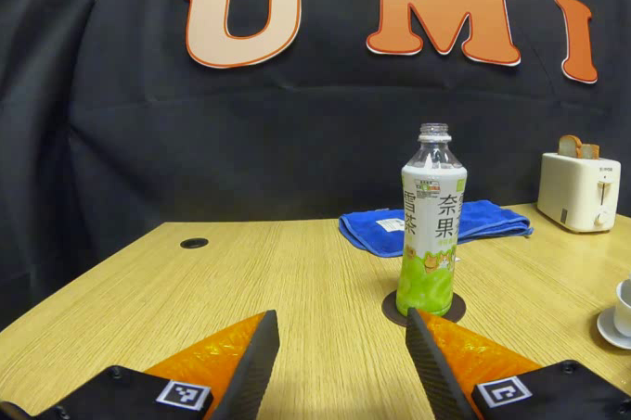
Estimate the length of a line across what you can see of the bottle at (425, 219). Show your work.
Physical size ≈ 5.1 cm
Endpoints: (404, 218), (459, 221)
Size in the image = √((459 − 404)² + (221 − 218)²) = 55 px
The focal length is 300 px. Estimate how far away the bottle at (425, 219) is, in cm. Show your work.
Depth = focal length × physical size ÷ size in the image = 300 × 5.1 ÷ 55 = 27.8 cm
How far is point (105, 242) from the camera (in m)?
0.568
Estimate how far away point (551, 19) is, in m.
0.514
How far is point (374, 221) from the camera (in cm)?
54.7
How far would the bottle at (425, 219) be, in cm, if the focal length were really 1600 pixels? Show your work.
Depth = focal length × physical size ÷ size in the image = 1600 × 5.1 ÷ 55 = 148.4 cm
